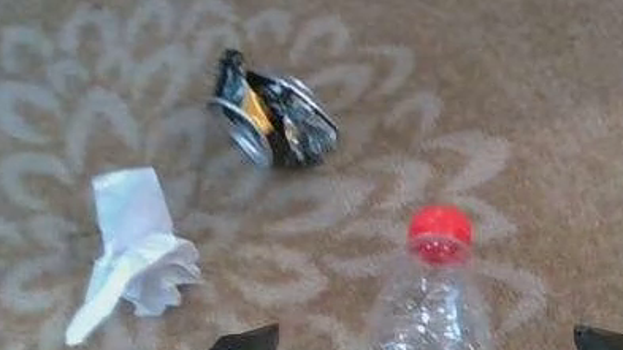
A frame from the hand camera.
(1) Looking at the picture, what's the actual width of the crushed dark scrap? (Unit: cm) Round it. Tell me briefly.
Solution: A grasp on the crushed dark scrap requires a jaw opening of about 7 centimetres.
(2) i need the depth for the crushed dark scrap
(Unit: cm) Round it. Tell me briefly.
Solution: The crushed dark scrap appears at a camera distance of 34 centimetres.
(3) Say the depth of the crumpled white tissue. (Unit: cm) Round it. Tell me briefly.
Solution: The range from the camera to the crumpled white tissue is 30 centimetres.
